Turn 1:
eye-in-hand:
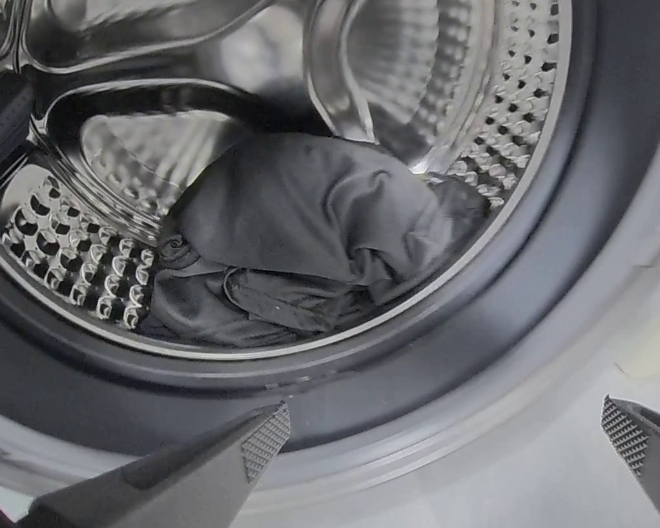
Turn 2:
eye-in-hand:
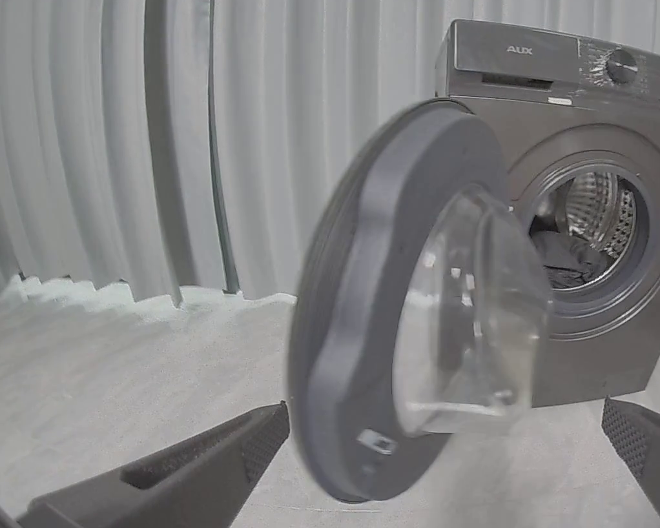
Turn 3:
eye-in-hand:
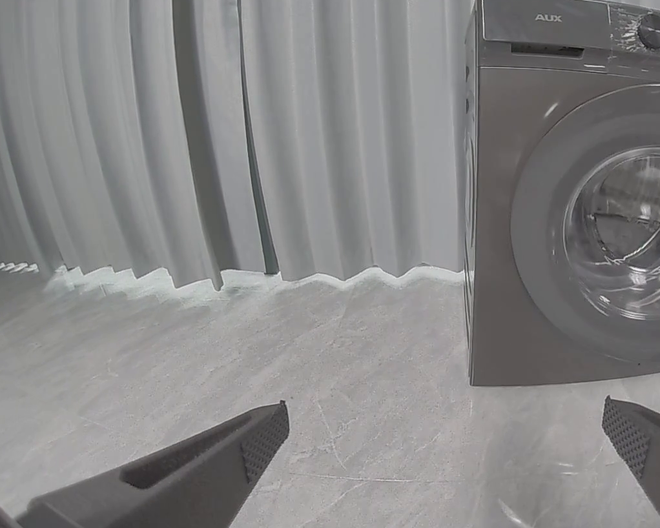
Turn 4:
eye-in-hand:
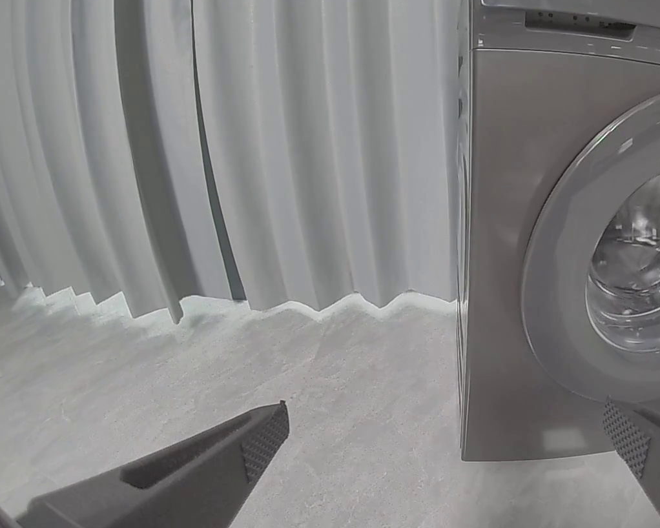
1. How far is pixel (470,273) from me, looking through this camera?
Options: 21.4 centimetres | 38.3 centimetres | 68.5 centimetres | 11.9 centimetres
38.3 centimetres
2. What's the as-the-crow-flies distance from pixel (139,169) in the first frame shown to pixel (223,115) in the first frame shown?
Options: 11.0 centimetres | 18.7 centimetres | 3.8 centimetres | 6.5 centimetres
11.0 centimetres
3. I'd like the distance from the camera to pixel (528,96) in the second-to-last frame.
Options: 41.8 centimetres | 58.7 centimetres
41.8 centimetres
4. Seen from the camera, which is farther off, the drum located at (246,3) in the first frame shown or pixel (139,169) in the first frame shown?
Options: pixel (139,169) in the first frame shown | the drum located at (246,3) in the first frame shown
pixel (139,169) in the first frame shown
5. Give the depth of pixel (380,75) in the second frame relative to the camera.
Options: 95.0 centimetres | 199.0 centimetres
95.0 centimetres
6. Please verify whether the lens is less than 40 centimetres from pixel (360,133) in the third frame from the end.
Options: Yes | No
No
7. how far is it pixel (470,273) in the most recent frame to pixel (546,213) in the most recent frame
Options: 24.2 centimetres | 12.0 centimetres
12.0 centimetres
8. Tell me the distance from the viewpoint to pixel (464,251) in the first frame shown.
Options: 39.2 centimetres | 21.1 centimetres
21.1 centimetres
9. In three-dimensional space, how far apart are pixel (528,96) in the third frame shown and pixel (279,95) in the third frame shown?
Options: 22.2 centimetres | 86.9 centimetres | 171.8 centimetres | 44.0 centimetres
86.9 centimetres
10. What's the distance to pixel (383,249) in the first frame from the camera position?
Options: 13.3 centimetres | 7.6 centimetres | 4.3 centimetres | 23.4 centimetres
23.4 centimetres
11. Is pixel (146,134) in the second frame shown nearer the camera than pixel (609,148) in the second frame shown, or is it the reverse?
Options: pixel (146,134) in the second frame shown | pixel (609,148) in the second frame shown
pixel (609,148) in the second frame shown
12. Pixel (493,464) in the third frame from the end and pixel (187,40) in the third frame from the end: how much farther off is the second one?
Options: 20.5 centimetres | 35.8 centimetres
35.8 centimetres
